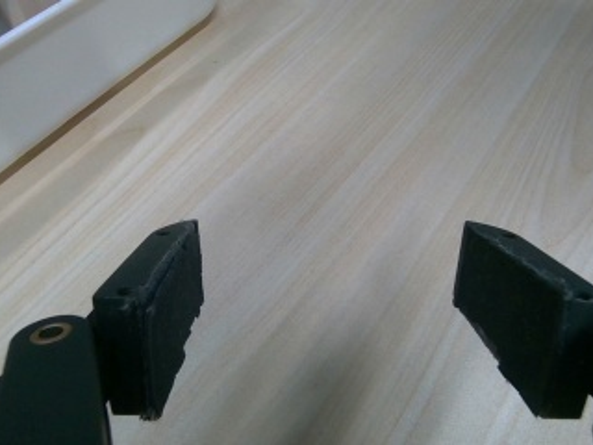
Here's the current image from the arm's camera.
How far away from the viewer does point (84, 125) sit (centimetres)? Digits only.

18.3

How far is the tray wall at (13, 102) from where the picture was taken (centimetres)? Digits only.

14.7

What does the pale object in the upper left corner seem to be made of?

It seems to be made of smooth plastic.

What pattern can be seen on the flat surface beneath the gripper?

Pale diagonal wood-grain streaks

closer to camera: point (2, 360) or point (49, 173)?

point (2, 360)

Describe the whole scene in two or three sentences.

Two dark gripper jaws, set apart with nothing held between them, reach in from the lower left and lower right. Below them is a light tabletop with a wood-grain look, mostly bare. Part of a white tray or bin shows in the upper left corner.

